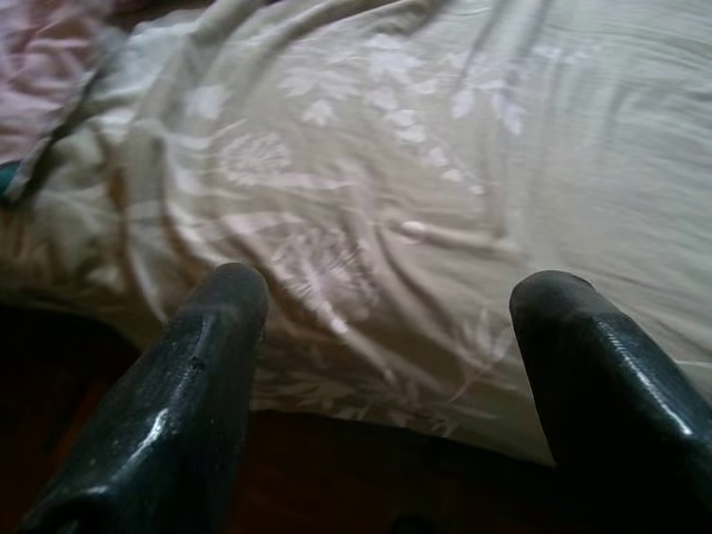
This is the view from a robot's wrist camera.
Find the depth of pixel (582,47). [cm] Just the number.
42.8
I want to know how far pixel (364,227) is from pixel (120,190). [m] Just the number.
0.199
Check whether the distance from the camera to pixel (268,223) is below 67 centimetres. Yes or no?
yes
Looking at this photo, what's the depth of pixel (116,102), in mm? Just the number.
390
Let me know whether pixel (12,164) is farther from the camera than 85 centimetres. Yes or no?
no
